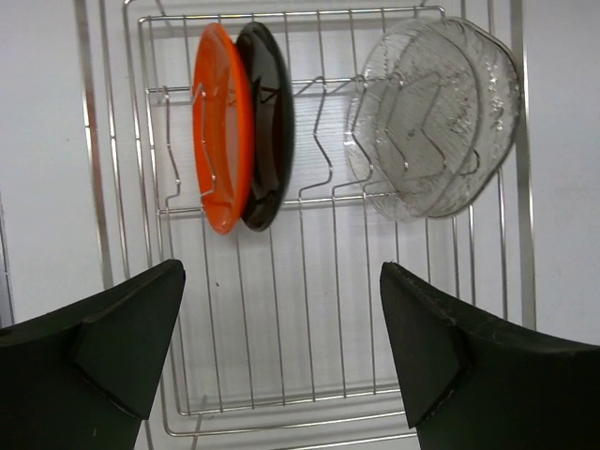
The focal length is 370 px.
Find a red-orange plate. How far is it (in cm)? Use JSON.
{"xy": [226, 82], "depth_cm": 23.3}
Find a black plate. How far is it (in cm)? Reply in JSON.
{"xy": [263, 61], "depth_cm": 23.5}
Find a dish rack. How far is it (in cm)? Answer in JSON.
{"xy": [279, 363], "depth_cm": 37.1}
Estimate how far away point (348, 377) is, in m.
0.377
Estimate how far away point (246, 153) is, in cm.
22.0
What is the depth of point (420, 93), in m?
0.301
